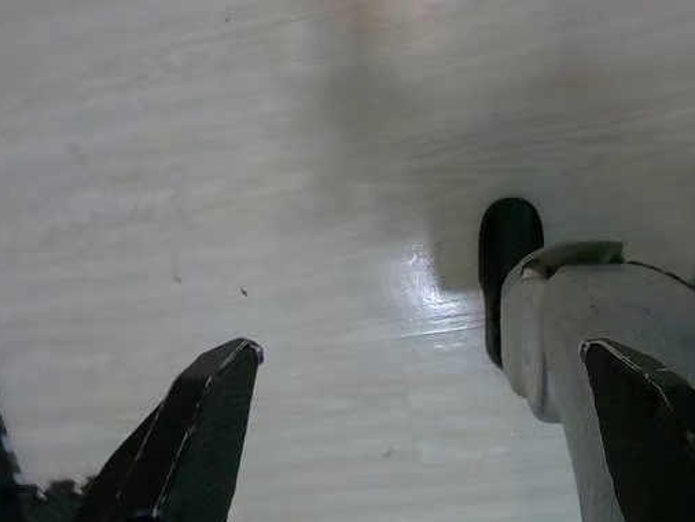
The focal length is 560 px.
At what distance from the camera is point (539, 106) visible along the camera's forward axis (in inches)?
21.85

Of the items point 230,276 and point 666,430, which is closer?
point 666,430

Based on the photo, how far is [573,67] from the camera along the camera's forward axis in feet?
1.785

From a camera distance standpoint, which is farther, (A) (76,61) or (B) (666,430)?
(A) (76,61)

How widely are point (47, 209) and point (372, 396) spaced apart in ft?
1.400

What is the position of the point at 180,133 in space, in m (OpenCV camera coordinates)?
(-0.180, -0.137, 0.618)

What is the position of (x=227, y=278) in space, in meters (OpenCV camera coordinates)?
(-0.135, 0.019, 0.642)

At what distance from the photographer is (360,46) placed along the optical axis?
574 millimetres

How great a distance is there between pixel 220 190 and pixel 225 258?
77mm

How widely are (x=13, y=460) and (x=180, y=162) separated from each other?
431mm

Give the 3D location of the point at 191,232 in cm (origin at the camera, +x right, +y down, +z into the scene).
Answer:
(-17.4, -3.2, 63.9)

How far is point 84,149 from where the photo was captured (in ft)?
2.095

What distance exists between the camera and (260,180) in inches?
24.13

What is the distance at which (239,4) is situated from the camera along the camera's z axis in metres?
0.584

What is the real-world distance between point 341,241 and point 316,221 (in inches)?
1.33

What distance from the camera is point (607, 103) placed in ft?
1.790

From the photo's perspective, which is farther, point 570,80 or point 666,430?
point 570,80

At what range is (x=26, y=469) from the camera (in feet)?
2.342

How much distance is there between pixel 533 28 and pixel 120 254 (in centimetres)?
50.8

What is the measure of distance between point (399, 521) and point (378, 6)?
573 mm

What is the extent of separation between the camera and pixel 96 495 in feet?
0.234
